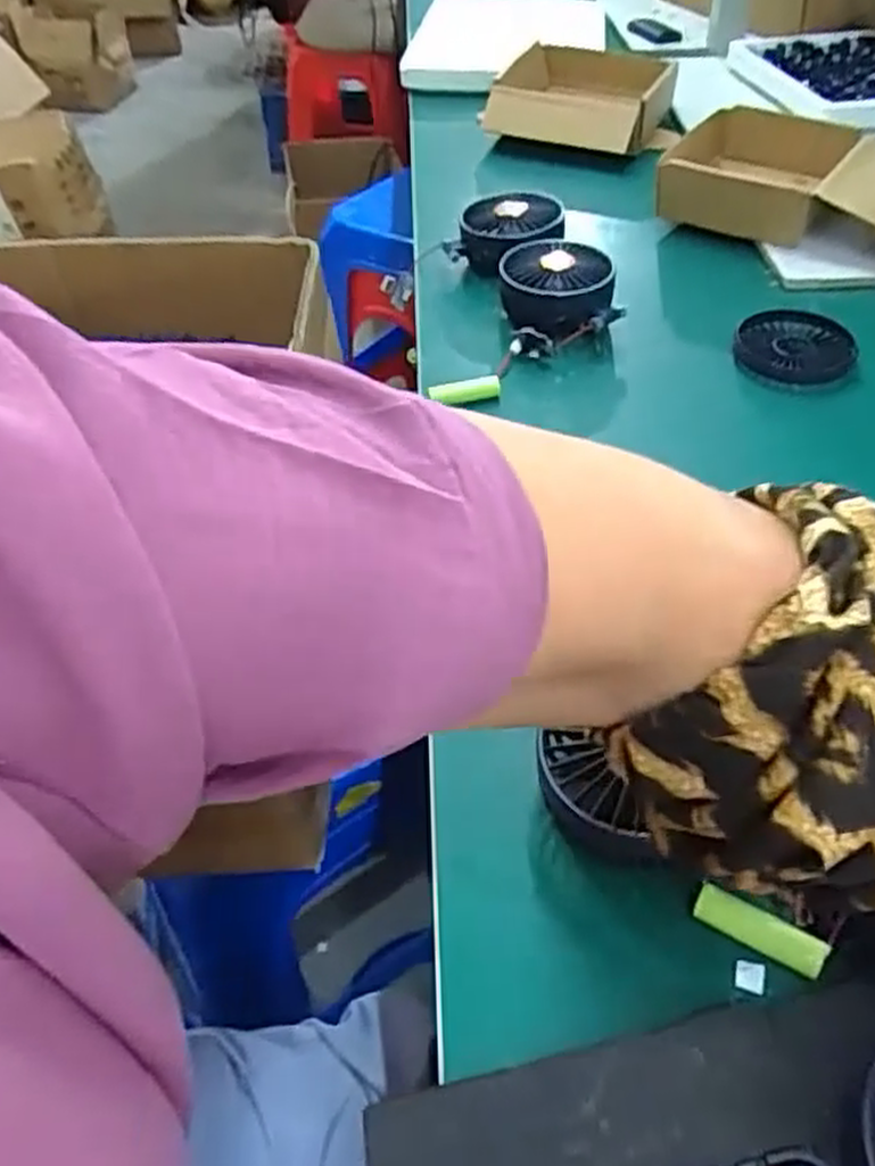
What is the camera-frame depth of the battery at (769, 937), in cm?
34.0
